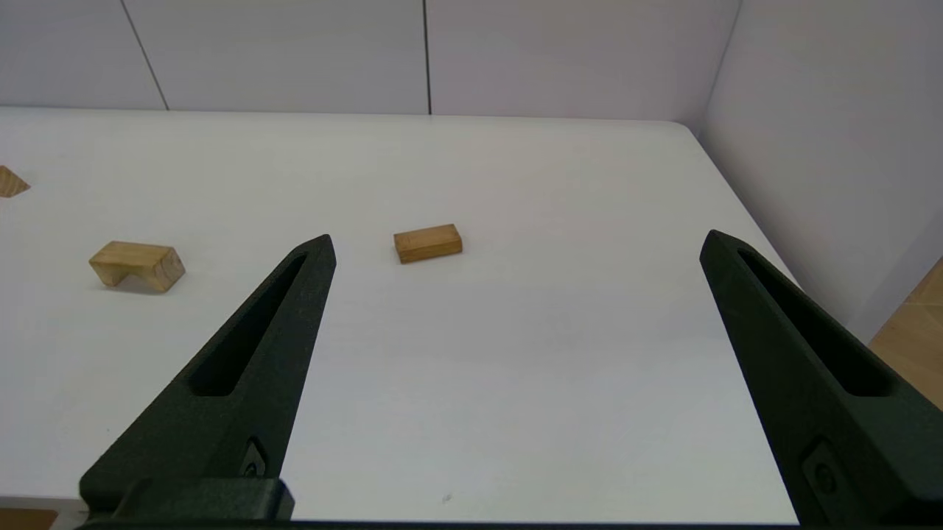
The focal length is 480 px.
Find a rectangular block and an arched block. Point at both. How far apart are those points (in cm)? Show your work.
Rectangular block: pixel (428, 244), depth ~ 44.7 cm
Arched block: pixel (136, 265), depth ~ 40.9 cm
Difference in the image plane ~ 26.0 cm
Depth difference = 44.7 - 40.9 = 3.8 cm
Total distance = sqrt(difference in the image plane**2 + depth difference**2) = sqrt(26.0**2 + 3.8**2) = 26.3 cm
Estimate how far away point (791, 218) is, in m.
0.48
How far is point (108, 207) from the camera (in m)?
0.52
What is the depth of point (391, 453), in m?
0.31
